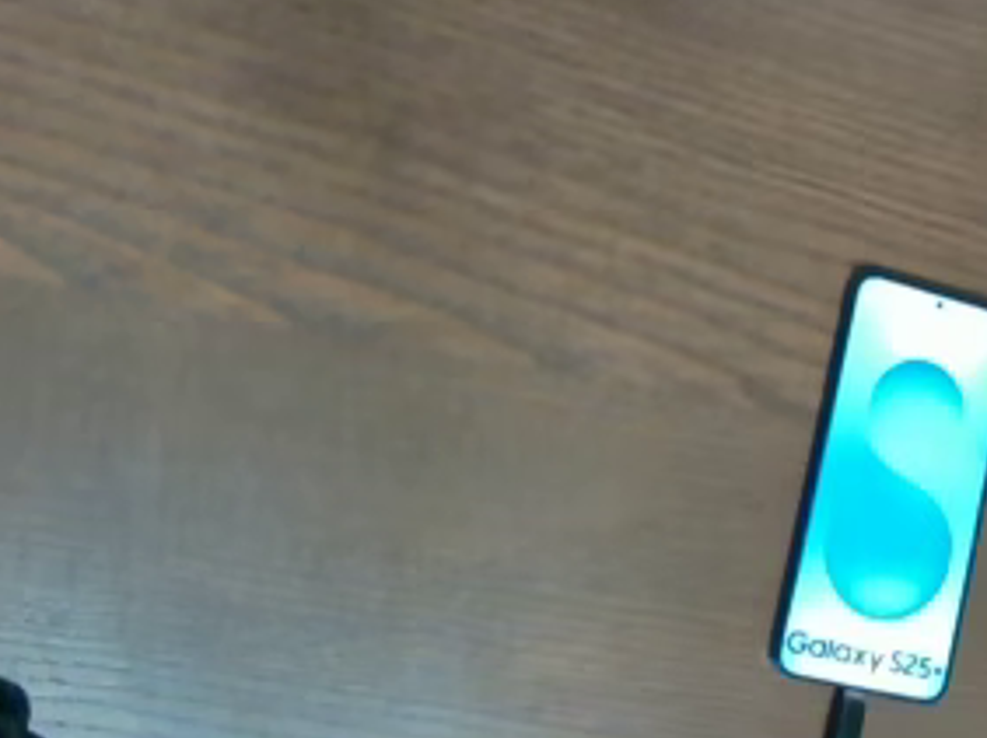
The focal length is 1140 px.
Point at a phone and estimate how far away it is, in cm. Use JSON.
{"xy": [866, 624], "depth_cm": 43.8}
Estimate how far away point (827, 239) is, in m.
0.443
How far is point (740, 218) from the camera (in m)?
0.433
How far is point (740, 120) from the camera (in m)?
0.434
